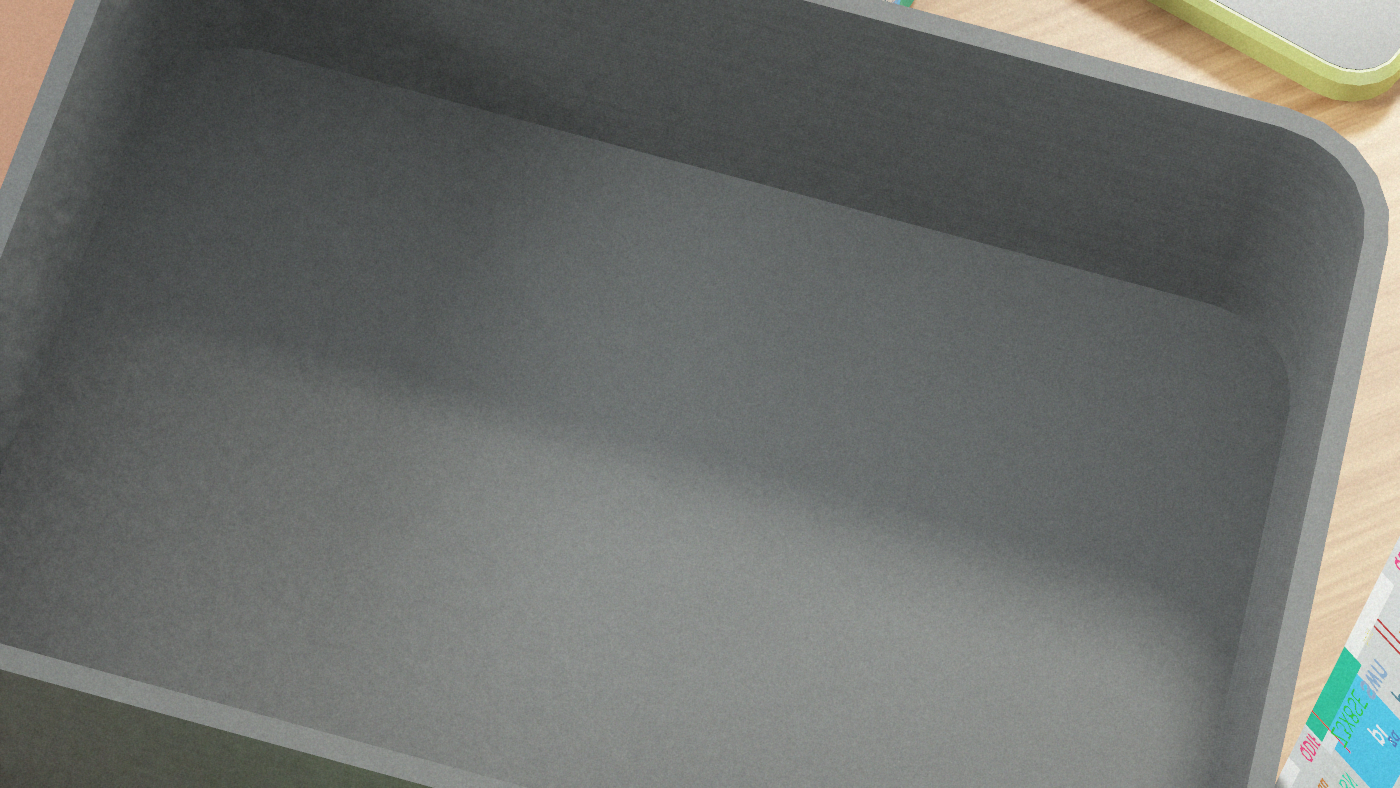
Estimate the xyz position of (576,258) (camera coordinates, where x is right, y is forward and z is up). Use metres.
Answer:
(-0.020, 0.719, 0.022)

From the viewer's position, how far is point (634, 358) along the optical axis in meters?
0.712

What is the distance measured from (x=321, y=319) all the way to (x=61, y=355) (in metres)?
0.041

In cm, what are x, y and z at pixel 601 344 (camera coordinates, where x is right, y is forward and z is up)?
(-1.5, 71.2, 0.8)

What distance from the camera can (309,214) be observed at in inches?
28.30

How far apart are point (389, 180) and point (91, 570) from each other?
0.273 feet

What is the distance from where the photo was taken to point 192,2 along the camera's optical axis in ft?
2.355

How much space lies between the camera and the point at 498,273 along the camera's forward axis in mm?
717

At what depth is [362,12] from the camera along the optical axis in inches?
28.18

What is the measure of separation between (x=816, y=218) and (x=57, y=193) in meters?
0.125

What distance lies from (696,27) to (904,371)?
6.5cm

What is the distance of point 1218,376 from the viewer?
72.0 centimetres

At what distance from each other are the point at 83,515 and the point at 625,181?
104 mm

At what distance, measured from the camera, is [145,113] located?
725mm

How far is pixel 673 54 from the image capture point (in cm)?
70.4

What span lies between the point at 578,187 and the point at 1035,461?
0.282 feet

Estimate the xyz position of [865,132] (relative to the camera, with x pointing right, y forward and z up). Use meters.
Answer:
(0.026, 0.709, 0.041)

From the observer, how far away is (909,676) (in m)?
0.689
